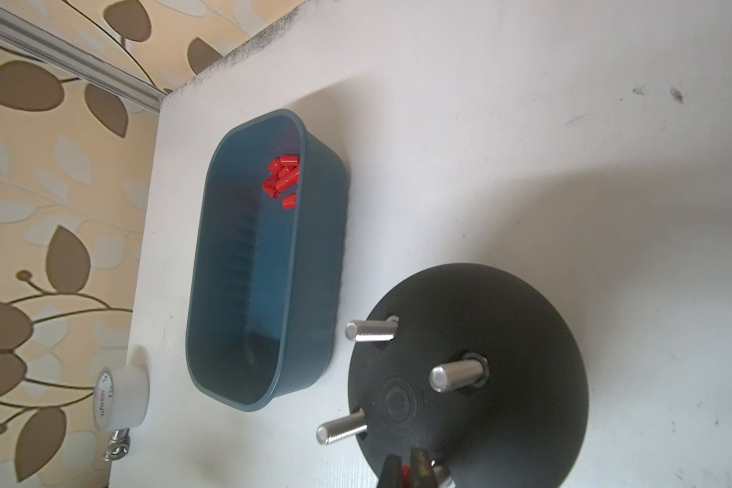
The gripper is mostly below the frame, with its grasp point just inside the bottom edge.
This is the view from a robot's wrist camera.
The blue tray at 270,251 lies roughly thirty-four centimetres from the fingertips.
